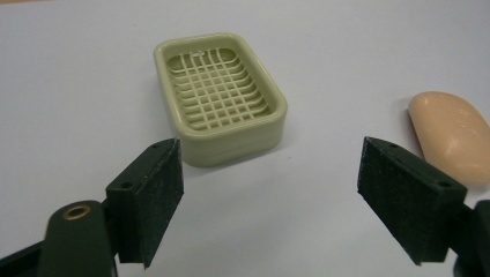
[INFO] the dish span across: 8.5 cm.
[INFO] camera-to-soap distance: 18.7 cm.
